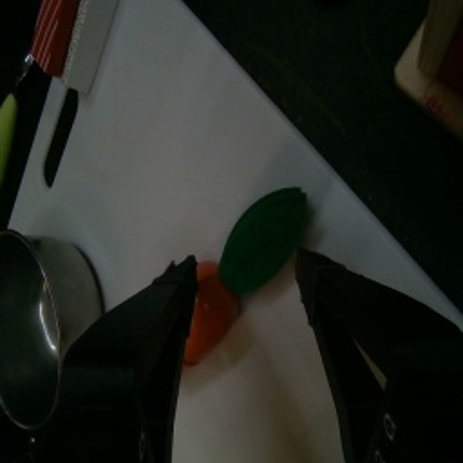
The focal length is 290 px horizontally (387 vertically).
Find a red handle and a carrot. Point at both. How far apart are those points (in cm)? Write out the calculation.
Red handle: pixel (55, 42), depth ≈ 19.8 cm
Carrot: pixel (210, 321), depth ≈ 15.6 cm
Gap across the image ≈ 17.7 cm
Depth gap = 19.8 - 15.6 = 4.2 cm
Total distance = √(gap across the image² + depth gap²) = √(17.7² + 4.2²) = 18.2 cm
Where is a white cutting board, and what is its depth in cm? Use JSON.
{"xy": [163, 165], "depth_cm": 20.1}
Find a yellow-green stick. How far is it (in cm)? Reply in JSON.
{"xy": [9, 129], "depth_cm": 28.5}
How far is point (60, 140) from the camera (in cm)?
25.6
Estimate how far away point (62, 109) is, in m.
0.252
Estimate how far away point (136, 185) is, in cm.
21.4
